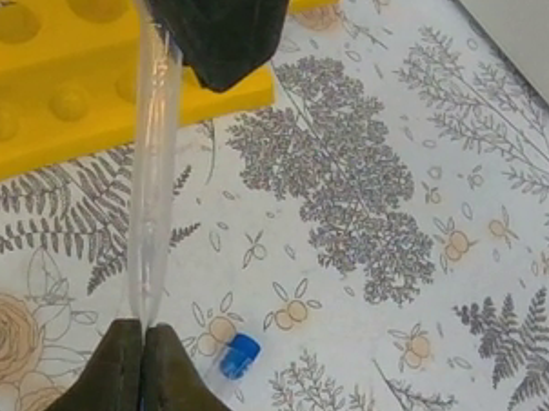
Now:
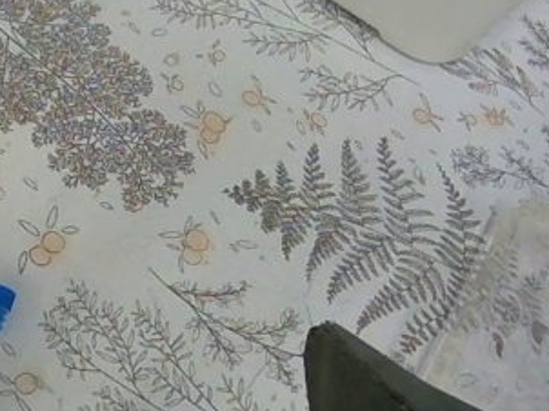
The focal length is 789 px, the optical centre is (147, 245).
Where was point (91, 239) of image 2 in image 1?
[330, 317]
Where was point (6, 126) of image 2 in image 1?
[280, 194]
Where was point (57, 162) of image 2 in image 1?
[316, 239]
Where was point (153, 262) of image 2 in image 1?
[378, 355]
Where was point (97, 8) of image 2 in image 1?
[380, 106]
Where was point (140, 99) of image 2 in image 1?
[400, 201]
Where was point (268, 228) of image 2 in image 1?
[484, 353]
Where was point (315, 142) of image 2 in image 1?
[544, 286]
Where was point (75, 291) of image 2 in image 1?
[306, 361]
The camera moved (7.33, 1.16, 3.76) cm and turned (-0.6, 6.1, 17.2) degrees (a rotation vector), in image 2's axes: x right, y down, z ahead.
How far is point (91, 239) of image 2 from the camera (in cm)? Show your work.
Same point in image 1: (330, 317)
Lens distortion: small
Without the rotation = (330, 317) rotated by (0.6, -6.1, -17.2) degrees = (256, 264)
Disparity in x = 256 - 91 = 165 px
Pixels from centre = 256 - 147 = 109 px
Depth = (focal length * move right - pixels from centre * move ahead) / disparity = (789 * 7.33 - 109 * 3.76) / 165 = (5783.37 - 409.84) / 165 = 5373.53 / 165 = 32.6 cm
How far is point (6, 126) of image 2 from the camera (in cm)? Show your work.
Same point in image 1: (280, 194)
Lens distortion: small
Without the rotation = (280, 194) rotated by (0.6, -6.1, -17.2) degrees = (174, 162)
Disparity in x = 174 - 6 = 168 px
Pixels from centre = 174 - 147 = 27 px
Depth = (focal length * move right - pixels from centre * move ahead) / disparity = (789 * 7.33 - 27 * 3.76) / 168 = (5783.37 - 101.52) / 168 = 5681.85 / 168 = 33.8 cm
